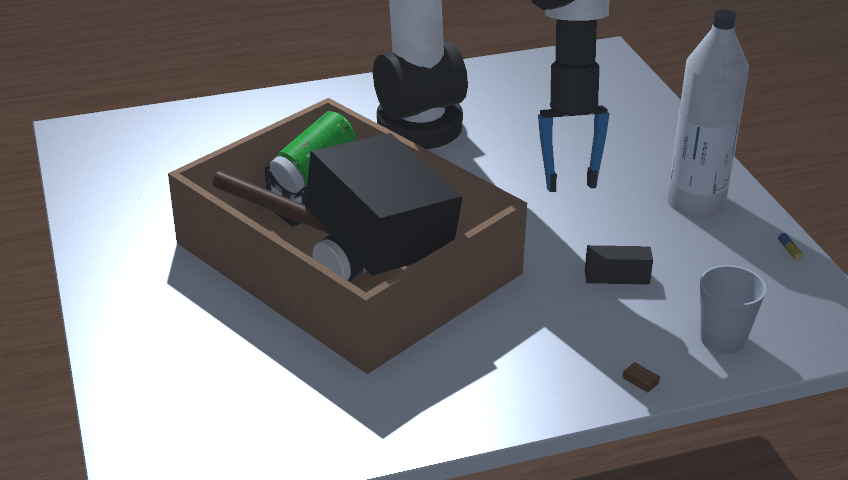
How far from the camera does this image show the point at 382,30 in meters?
4.16

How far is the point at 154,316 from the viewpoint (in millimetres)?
1766

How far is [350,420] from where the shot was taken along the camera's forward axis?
5.272 feet

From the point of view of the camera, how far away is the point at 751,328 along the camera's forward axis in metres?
1.70

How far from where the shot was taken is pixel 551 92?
1.73 m

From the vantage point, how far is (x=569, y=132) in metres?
2.16

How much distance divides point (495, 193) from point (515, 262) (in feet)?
0.33

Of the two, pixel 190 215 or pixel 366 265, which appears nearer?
pixel 366 265

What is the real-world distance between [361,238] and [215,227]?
23.1cm

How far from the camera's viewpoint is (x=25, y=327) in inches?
116.65

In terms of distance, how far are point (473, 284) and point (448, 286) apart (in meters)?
0.06

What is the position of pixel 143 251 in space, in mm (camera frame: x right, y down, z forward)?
(-401, 16, 1884)

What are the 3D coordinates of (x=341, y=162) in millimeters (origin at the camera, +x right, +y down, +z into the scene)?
(-109, -102, 1735)

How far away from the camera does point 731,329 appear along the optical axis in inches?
66.13

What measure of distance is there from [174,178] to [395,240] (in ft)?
1.15

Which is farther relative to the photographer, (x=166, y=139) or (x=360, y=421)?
(x=166, y=139)

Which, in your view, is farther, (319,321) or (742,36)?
(742,36)
